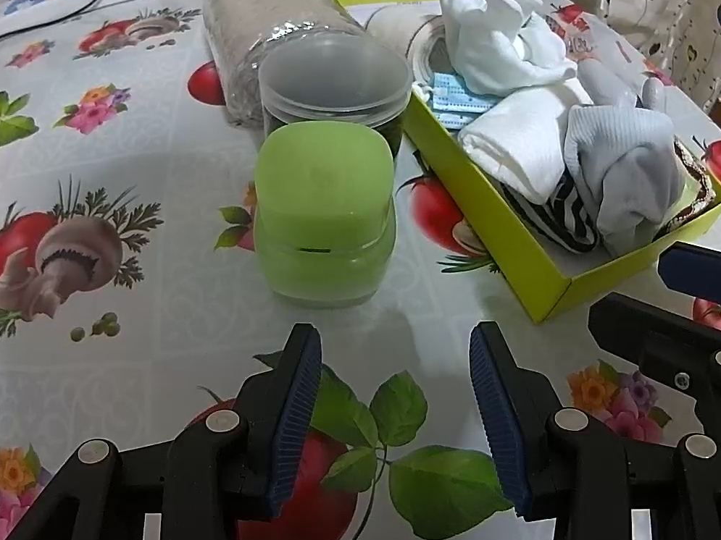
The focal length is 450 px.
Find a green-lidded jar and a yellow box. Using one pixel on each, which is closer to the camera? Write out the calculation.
Green-lidded jar: at (326, 220), depth: about 13.8 cm
Yellow box: at (531, 272), depth: about 17.7 cm
Depths: 13.8 < 17.7
Answer: green-lidded jar
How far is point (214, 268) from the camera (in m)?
0.187
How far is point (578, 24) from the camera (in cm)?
28.0
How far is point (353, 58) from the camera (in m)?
0.201
